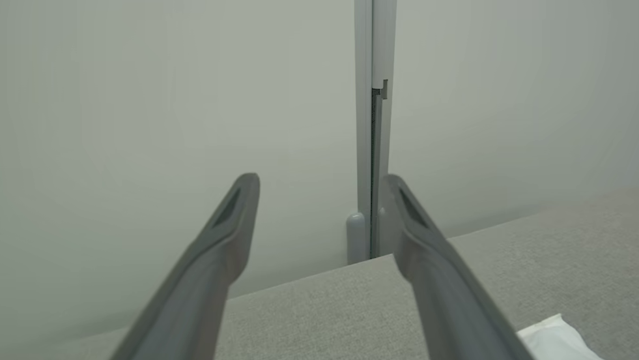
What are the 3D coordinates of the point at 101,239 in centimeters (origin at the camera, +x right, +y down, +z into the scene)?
(-35.1, 9.6, 52.3)

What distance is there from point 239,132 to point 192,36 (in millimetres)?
149

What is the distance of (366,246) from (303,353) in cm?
42.2

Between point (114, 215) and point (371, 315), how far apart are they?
0.43m

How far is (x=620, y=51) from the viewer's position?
0.60 metres

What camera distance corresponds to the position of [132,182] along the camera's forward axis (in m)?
0.49

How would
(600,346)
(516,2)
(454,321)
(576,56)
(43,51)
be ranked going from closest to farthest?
1. (454,321)
2. (600,346)
3. (43,51)
4. (516,2)
5. (576,56)

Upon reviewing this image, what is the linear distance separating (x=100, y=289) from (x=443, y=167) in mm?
667

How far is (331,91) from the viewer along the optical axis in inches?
20.07

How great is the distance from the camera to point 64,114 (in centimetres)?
42.8

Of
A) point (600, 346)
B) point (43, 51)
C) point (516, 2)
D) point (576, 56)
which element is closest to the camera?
point (600, 346)

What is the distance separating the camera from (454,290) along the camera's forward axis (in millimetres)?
67

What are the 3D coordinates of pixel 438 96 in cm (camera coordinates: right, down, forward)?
(21.4, -14.9, 56.0)

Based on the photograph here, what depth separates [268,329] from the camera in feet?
0.97

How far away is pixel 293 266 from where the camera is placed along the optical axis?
25.60 inches

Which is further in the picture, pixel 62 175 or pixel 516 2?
pixel 516 2

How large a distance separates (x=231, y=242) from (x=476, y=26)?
1.934 ft

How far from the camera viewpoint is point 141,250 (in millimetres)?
550

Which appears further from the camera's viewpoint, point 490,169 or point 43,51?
point 490,169

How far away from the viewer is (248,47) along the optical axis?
1.474 feet

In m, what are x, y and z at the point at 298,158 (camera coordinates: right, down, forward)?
(-0.035, -0.037, 0.548)

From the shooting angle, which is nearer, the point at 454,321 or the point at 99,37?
the point at 454,321

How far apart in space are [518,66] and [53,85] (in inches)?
29.21
